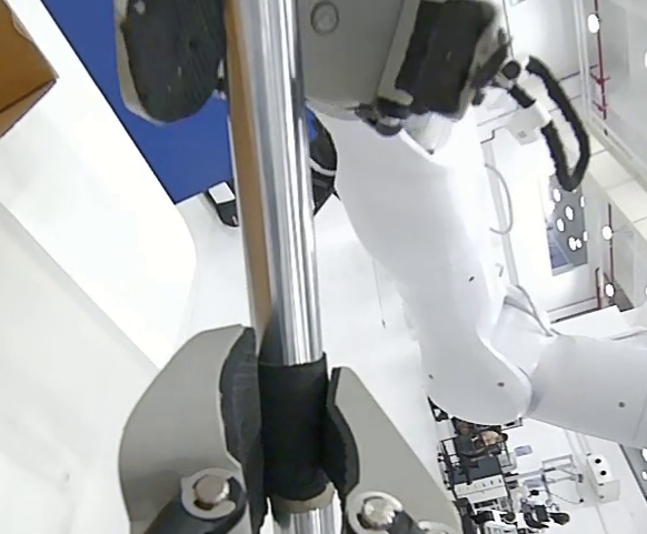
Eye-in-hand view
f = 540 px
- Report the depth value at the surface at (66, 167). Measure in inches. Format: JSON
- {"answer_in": 19.0}
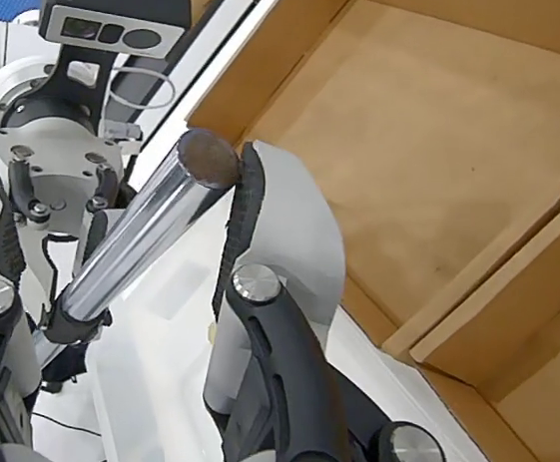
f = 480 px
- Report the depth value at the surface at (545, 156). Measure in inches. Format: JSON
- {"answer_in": 12.9}
